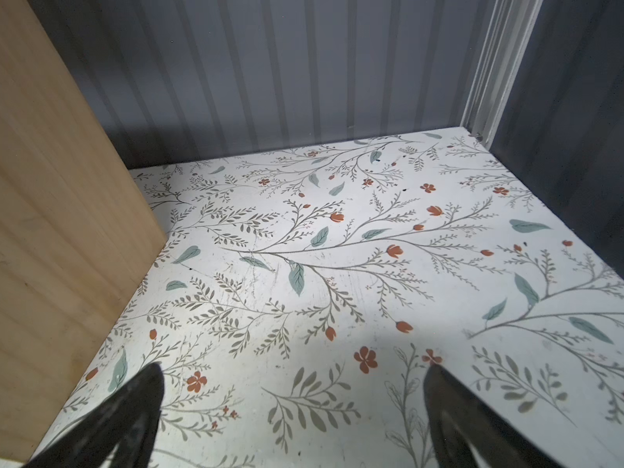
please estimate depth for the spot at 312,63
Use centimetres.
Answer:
38.5
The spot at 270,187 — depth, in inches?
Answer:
14.1
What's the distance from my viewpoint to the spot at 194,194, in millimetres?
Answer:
367
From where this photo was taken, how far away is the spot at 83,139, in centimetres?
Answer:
19.8
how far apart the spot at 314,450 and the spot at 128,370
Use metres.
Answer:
0.156
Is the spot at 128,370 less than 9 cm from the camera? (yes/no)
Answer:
No
